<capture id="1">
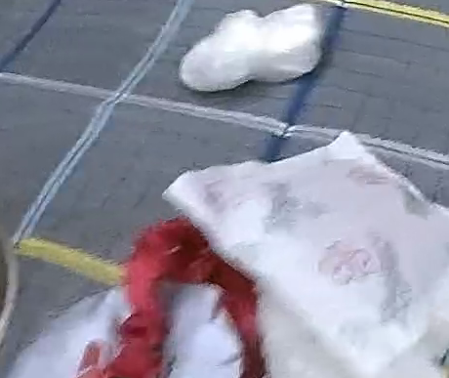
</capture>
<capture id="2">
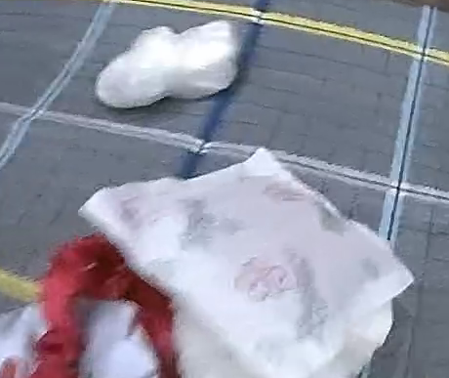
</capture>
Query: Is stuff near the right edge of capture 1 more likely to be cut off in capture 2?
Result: No
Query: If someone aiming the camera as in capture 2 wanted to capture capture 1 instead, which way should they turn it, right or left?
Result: Left
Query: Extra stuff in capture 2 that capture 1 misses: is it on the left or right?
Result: Right
